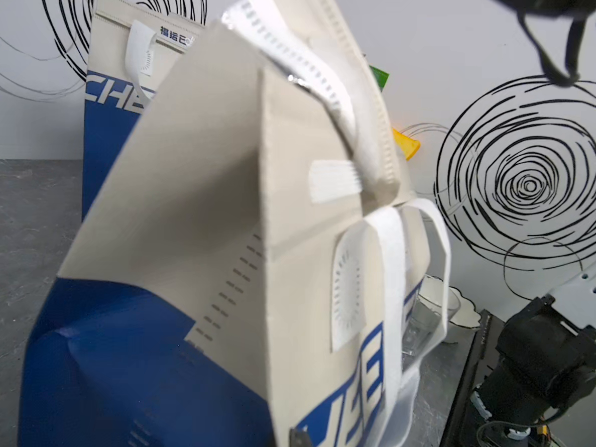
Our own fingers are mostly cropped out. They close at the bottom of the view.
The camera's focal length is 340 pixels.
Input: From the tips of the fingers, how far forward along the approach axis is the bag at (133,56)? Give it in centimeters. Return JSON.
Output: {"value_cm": 38.2}
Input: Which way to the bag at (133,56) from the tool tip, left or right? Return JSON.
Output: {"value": "left"}
